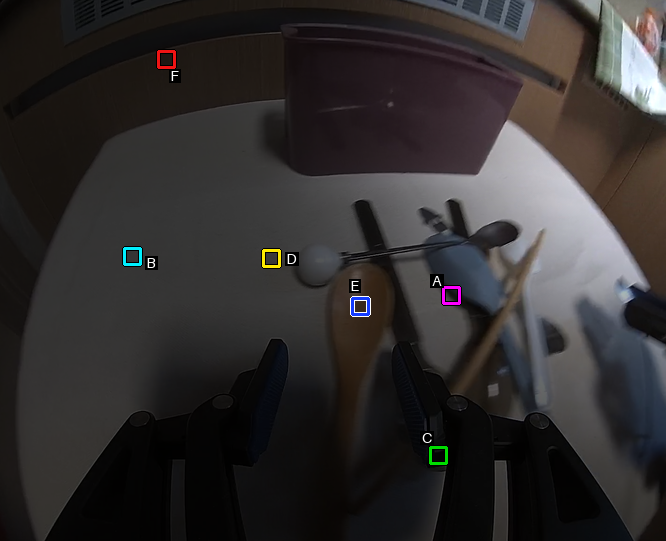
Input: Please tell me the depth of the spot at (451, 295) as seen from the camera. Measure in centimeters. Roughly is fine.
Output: 16 cm
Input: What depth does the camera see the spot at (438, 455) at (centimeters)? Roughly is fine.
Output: 6 cm
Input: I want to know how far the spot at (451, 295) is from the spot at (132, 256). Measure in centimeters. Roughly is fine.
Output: 20 cm
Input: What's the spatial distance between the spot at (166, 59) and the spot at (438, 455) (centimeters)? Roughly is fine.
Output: 37 cm
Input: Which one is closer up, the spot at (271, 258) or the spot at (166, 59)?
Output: the spot at (271, 258)
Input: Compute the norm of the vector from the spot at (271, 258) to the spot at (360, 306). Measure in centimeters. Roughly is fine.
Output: 6 cm
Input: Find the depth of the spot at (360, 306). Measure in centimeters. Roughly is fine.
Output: 14 cm
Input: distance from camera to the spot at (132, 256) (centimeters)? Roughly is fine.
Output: 15 cm
